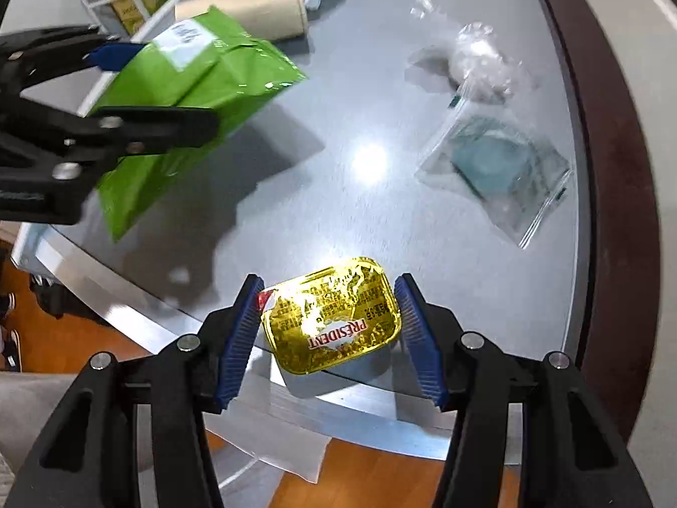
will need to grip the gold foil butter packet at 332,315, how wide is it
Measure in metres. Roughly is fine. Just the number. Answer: 0.05
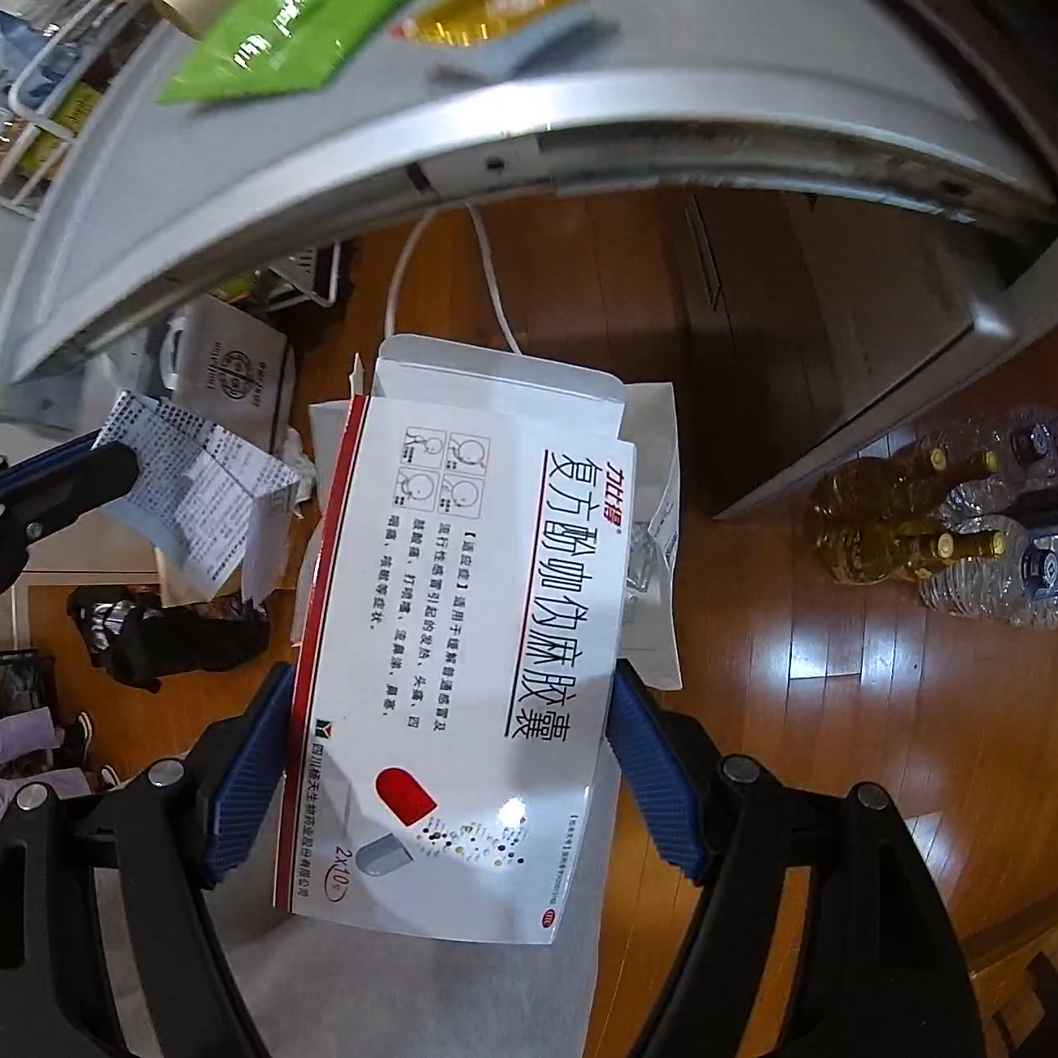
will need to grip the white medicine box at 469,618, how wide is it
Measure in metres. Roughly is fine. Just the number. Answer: 0.07
